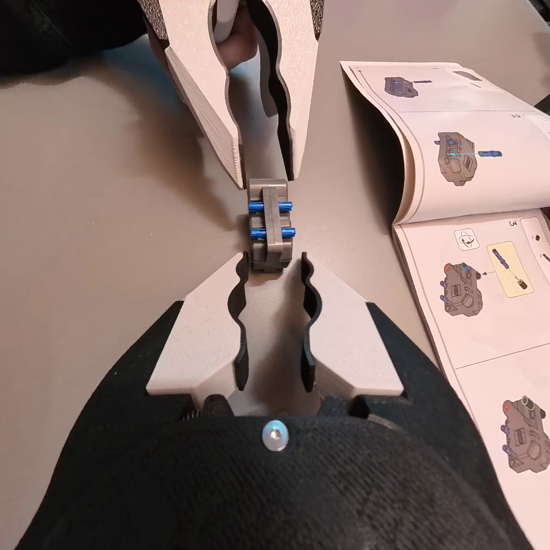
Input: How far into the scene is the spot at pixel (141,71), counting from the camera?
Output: Approximately 7.6 inches.
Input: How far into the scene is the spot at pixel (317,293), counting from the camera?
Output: Approximately 3.8 inches.
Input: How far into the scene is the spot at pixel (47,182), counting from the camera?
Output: Approximately 6.2 inches.
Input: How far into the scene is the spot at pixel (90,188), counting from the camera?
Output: Approximately 6.3 inches.
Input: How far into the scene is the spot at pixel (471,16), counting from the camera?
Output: Approximately 10.3 inches.
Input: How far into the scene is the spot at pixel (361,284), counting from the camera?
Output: Approximately 6.2 inches.
